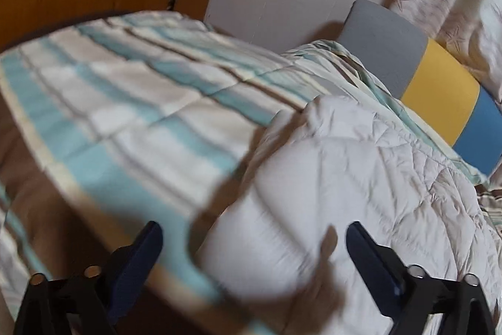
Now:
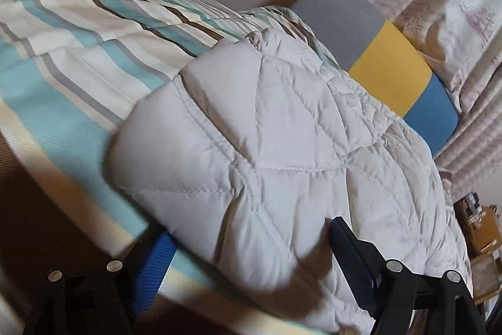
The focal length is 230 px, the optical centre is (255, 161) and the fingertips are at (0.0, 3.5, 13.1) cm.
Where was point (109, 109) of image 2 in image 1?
[183, 196]
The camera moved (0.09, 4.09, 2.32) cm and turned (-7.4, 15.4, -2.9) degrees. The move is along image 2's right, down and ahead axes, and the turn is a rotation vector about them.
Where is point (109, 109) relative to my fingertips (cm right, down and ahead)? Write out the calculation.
Same point in image 1: (183, 196)
Lens distortion: too large to triangulate
Estimated depth ≈ 14.5 cm
Right of the camera ≈ -11.1 cm
Down from the camera ≈ -3.9 cm
From the fingertips = (right, down, depth) − fingertips = (-11.1, -3.9, 14.5) − (0.0, 3.5, 13.1) = (-11.1, -7.4, 1.4) cm
Would closing now pinch that exact spot? no
